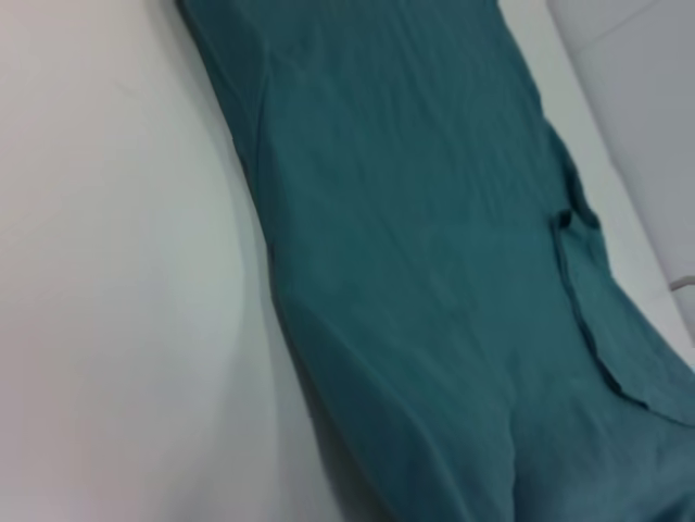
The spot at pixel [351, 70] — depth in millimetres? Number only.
376
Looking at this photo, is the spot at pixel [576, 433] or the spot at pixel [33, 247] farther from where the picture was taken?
spot at pixel [576, 433]
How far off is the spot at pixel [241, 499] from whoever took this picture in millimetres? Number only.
200
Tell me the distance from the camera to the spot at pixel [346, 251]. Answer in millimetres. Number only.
295
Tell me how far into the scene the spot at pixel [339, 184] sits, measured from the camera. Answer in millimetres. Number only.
316
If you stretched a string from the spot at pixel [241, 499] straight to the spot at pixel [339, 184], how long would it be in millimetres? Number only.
162
